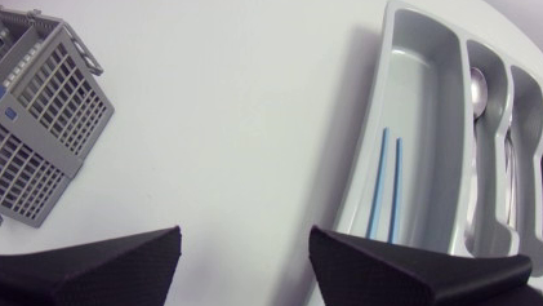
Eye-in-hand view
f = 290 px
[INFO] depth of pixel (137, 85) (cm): 27.3
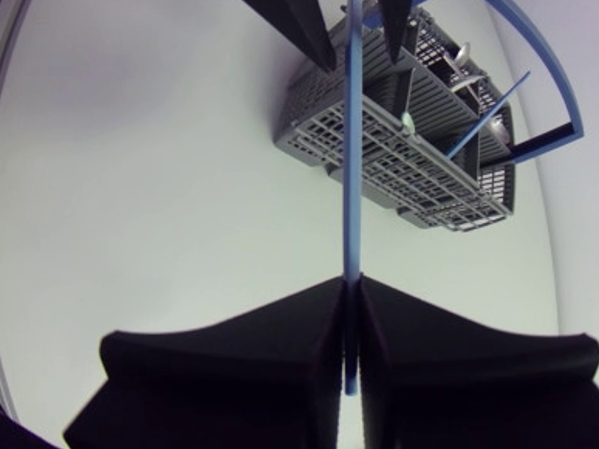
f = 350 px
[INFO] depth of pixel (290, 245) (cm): 30.9
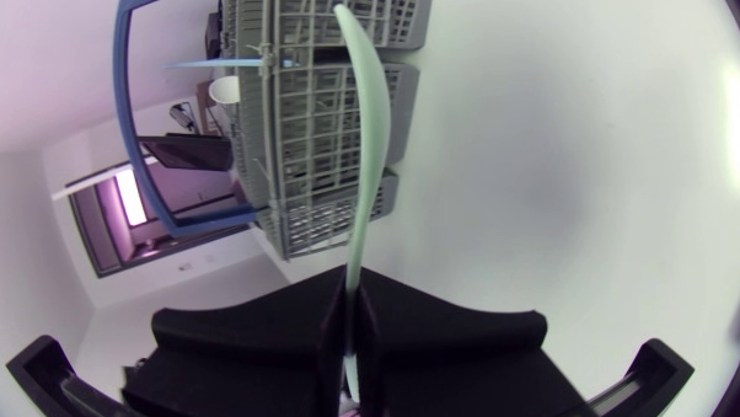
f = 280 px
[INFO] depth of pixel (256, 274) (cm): 256.8
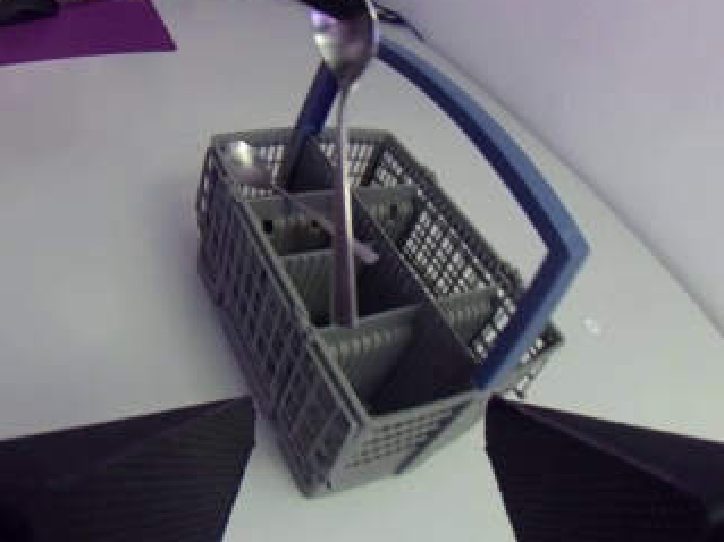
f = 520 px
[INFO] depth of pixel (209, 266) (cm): 36.5
